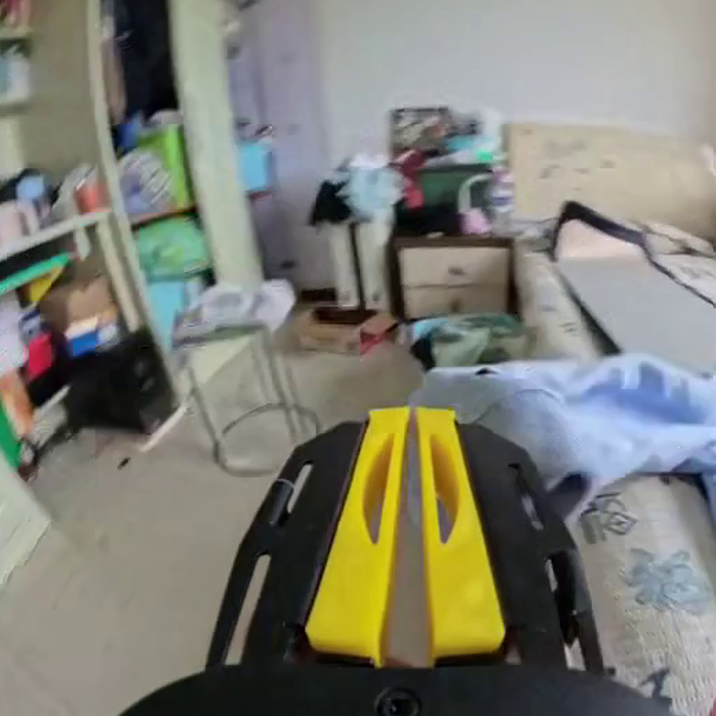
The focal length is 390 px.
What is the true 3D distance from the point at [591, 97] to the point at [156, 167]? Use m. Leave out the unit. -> 2.05
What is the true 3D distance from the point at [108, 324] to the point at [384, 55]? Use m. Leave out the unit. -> 1.83
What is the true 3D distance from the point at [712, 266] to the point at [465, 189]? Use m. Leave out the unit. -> 1.13
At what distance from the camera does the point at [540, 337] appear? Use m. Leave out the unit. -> 0.81
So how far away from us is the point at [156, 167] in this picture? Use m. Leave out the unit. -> 1.40
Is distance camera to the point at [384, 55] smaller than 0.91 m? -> nope
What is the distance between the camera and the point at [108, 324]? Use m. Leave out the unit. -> 1.35
